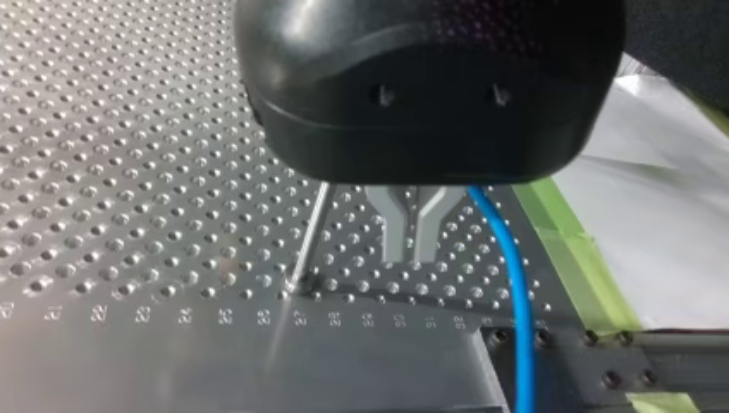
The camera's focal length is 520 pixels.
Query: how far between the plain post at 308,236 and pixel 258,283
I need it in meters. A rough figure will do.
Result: 0.05 m
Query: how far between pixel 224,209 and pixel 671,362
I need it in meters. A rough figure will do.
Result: 0.32 m
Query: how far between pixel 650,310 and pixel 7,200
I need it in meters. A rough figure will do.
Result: 0.43 m
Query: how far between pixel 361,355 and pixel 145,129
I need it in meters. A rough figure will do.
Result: 0.22 m
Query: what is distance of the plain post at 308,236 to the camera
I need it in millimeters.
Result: 278 mm
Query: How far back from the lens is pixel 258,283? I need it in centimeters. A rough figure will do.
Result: 30 cm
